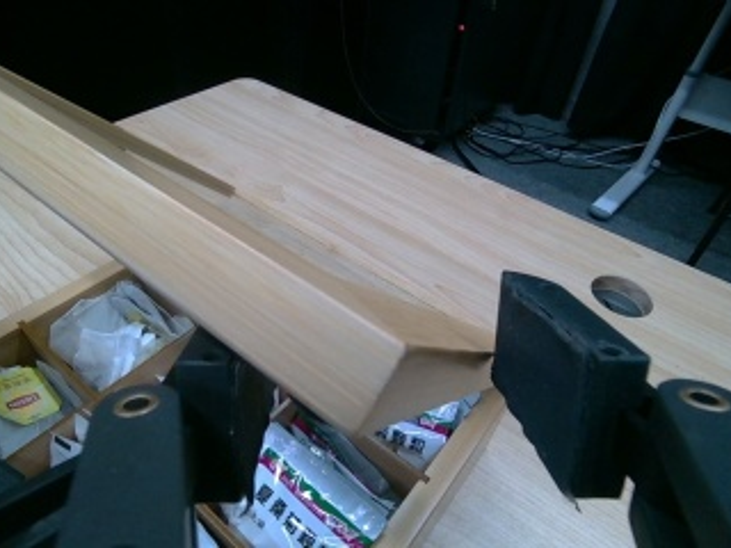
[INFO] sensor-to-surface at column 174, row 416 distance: 6.4 centimeters
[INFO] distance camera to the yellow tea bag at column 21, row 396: 23.5 centimeters
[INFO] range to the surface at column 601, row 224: 167.5 centimeters
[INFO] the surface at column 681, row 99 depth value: 168.5 centimeters
